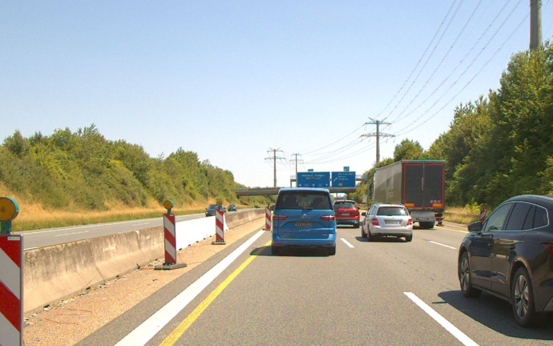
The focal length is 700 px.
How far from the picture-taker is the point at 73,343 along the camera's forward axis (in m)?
7.48

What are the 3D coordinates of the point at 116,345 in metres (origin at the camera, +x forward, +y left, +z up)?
(7.42, 1.69, -1.73)

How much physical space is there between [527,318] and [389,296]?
307 centimetres

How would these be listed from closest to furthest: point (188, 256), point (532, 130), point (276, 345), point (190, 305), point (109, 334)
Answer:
point (276, 345) → point (109, 334) → point (190, 305) → point (188, 256) → point (532, 130)

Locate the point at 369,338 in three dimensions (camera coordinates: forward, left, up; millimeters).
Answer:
(7735, -1038, -1770)

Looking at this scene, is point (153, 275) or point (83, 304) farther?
point (153, 275)

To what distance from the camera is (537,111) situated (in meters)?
56.0

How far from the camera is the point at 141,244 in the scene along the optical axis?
671 inches

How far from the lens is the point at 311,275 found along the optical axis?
569 inches

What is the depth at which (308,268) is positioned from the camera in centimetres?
1593

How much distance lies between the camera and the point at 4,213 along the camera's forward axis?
195ft

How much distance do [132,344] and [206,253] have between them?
12992 millimetres

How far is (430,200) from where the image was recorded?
39.8 m

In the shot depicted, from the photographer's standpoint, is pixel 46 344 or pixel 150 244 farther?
pixel 150 244

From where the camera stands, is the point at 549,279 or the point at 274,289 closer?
the point at 549,279

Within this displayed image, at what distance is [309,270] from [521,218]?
6.86 m

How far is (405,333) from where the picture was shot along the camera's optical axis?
816cm

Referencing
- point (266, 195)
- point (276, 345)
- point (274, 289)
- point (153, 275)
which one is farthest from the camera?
point (266, 195)

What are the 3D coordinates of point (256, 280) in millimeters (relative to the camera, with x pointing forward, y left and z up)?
(13474, 375, -1981)

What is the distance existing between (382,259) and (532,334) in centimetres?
1038

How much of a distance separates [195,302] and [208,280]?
9.01 ft

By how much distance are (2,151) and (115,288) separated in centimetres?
6630

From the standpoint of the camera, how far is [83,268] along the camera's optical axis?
12328 mm
